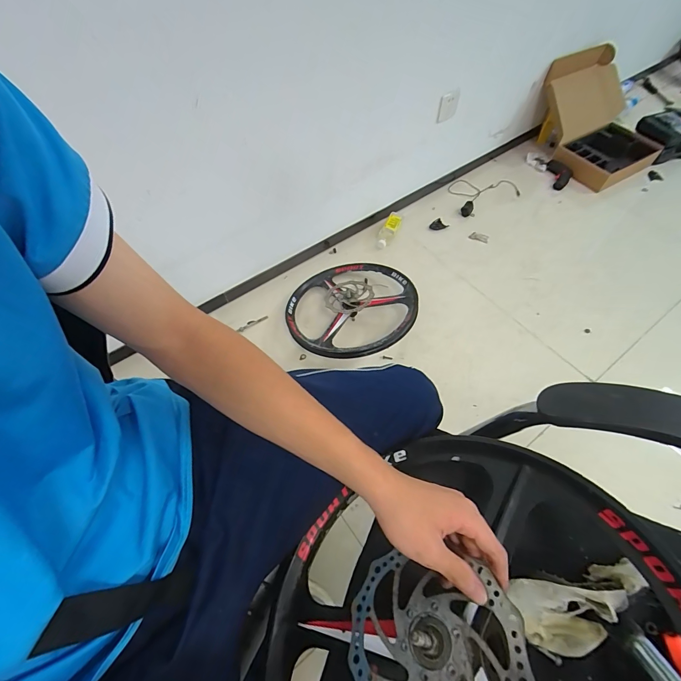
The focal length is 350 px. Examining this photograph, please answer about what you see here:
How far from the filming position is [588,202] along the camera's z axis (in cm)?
143.2

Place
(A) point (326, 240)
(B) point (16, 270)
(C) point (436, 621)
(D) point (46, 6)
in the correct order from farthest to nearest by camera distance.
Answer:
1. (A) point (326, 240)
2. (D) point (46, 6)
3. (C) point (436, 621)
4. (B) point (16, 270)

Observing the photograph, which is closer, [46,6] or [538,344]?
[46,6]

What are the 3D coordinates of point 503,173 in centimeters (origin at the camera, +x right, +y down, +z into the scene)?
(74.1, -75.9, 157.4)

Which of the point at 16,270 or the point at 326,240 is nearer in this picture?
the point at 16,270

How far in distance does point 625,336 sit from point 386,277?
0.782 metres

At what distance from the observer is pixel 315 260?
1.322 meters

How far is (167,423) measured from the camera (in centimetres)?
39.5

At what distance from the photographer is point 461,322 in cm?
115.4

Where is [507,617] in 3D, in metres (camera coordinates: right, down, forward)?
(0.138, 0.229, 0.287)

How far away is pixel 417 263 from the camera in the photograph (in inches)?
50.87

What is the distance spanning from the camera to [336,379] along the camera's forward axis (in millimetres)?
485

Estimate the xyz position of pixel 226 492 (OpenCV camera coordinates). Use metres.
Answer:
(-0.130, 0.173, 0.394)

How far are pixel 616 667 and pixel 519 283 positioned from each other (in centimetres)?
109.4

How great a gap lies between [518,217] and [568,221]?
192 millimetres

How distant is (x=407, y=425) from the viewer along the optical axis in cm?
47.7

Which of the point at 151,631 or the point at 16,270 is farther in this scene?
the point at 151,631

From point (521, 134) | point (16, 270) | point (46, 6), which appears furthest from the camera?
point (521, 134)

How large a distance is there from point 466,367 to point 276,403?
0.856 m

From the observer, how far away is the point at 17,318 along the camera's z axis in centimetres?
21.0

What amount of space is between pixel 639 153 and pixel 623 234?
422 millimetres

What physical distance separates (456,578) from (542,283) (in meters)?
1.189

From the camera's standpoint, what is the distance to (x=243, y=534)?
386 mm
